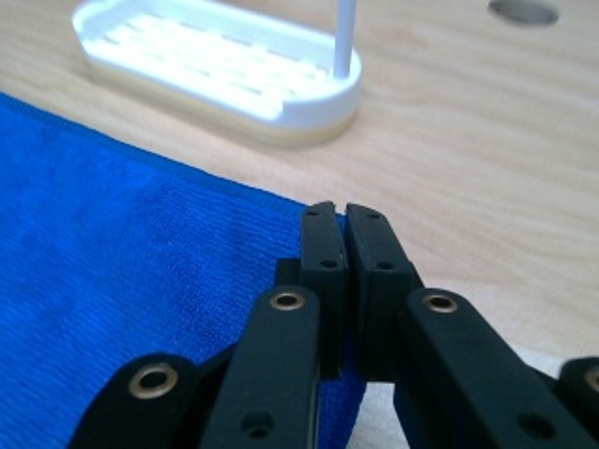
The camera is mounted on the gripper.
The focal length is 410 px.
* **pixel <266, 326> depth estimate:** 2.5 inches
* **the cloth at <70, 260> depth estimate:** 5.6 inches
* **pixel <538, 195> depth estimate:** 7.0 inches
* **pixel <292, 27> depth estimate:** 8.8 inches
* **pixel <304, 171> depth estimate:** 7.3 inches
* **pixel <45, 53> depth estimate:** 9.8 inches
